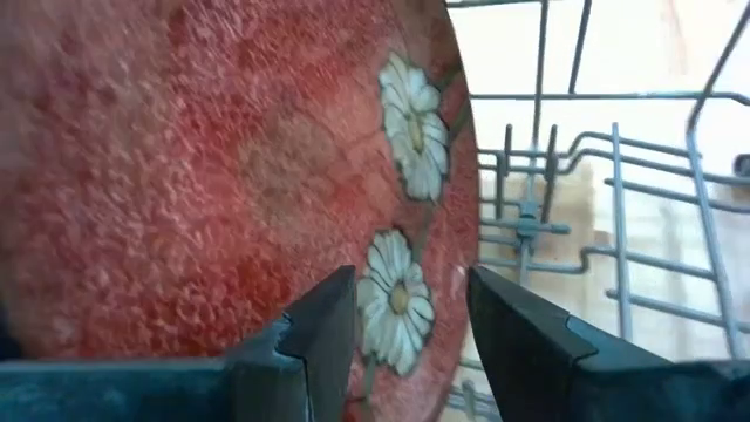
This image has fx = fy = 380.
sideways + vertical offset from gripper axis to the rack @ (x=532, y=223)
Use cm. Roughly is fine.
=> Go 8cm to the right and 3cm down.
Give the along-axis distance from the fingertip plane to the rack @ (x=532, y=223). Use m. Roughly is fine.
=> 0.12m ahead.
